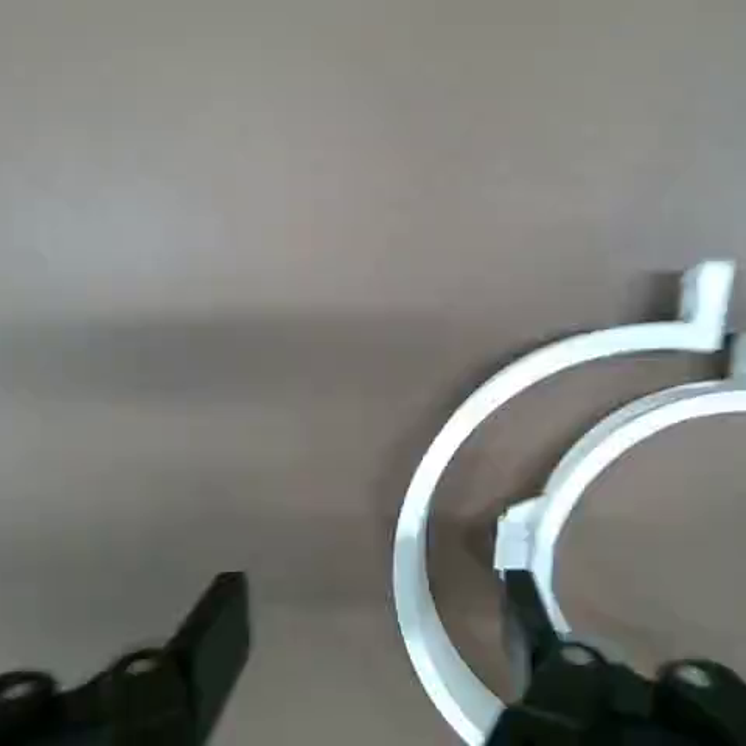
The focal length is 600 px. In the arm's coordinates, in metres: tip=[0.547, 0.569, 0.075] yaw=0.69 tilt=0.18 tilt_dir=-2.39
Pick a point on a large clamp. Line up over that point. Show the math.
Large clamp: pixel (414, 529)
Going straight down, the gripper lands at: (407, 530)
Gap right in the image ≈ 0.002 m
Gap up in the image ≈ 0.001 m
Image right, in the arm's axes = (cos(yaw), sin(yaw)) = (cos(0.69), sin(0.69)) = (0.771, 0.637)
Image up, in the arm's axes = (-sin(yaw), cos(yaw)) = (-0.637, 0.771)
Move = gap right × image right + gap up × image up = 0.002 × (0.771, 0.637) + 0.001 × (-0.637, 0.771) = (0.001, 0.002) m
Goal = tip + move = (0.547, 0.569) + (0.001, 0.002) = (0.548, 0.571) m
Distance to move = √(0.001² + 0.002²) = 0.002 m
Lined up before the move (within 0.02 m)? 0.002 < 0.02, so yes
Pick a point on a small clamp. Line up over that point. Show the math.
Small clamp: pixel (627, 429)
Going straight down, the gripper lands at: (407, 530)
Gap right in the image ≈ 0.066 m
Gap up in the image ≈ 0.036 m
Image right, in the arm's axes = (cos(yaw), sin(yaw)) = (cos(0.69), sin(0.69)) = (0.771, 0.637)
Image up, in the arm's axes = (-sin(yaw), cos(yaw)) = (-0.637, 0.771)
Move = gap right × image right + gap up × image up = 0.066 × (0.771, 0.637) + 0.036 × (-0.637, 0.771) = (0.028, 0.070) m
Goal = tip + move = (0.547, 0.569) + (0.028, 0.070) = (0.575, 0.639) m
Distance to move = √(0.028² + 0.070²) = 0.075 m
Lined up before the move (within 0.02 m)? 0.075 ≥ 0.02, so no
